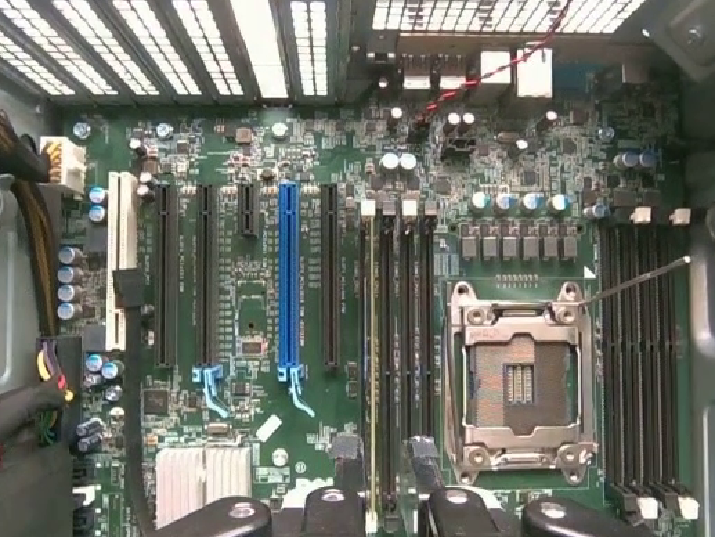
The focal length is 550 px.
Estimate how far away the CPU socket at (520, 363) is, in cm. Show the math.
Real span ≈ 8.4 cm
Edge pixels: (520, 302), (520, 468)
Span in pixels = 468 − 302 = 166 px
Distance from the camera = focal length × real span / span in pixels = 550 × 8.4 / 166 = 27.8 cm
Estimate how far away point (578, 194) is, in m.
0.29
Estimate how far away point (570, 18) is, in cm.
24.0
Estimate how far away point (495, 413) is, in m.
0.28
